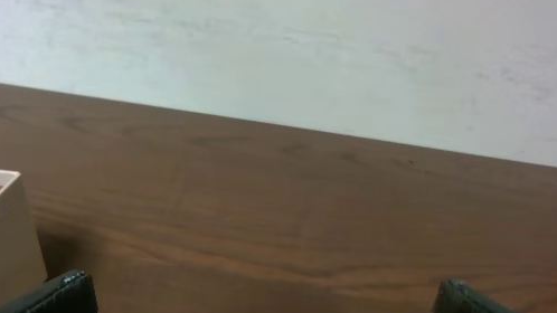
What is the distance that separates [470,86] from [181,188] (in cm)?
45.8

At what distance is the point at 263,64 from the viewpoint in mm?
572

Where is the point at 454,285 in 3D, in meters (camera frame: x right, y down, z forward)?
(0.043, 0.032, 0.089)

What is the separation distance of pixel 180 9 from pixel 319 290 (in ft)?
1.46

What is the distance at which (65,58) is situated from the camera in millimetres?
585

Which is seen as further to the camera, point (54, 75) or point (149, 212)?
point (54, 75)

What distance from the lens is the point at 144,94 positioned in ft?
1.99

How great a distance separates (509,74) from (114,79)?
62.0 centimetres

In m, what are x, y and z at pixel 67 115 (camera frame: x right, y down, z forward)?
(-0.322, -0.063, 0.541)

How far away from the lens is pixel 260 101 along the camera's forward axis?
0.60 m

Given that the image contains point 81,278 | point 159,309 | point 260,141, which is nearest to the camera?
point 81,278

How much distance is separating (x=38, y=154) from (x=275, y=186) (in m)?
0.30

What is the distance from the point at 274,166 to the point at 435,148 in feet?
0.98

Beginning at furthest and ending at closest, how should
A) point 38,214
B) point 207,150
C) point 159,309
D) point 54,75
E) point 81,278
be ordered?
point 54,75
point 207,150
point 38,214
point 159,309
point 81,278

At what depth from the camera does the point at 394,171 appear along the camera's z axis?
0.53 meters

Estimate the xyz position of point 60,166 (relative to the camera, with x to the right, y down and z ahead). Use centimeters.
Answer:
(-26.3, 1.1, 42.4)

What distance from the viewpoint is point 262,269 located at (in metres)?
0.33

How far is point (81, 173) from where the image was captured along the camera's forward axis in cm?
41.6

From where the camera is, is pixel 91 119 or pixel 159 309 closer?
pixel 159 309

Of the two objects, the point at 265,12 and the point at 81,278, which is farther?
the point at 265,12

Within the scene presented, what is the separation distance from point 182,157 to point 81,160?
125 millimetres

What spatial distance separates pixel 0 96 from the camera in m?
0.57

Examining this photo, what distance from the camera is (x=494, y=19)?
527 mm
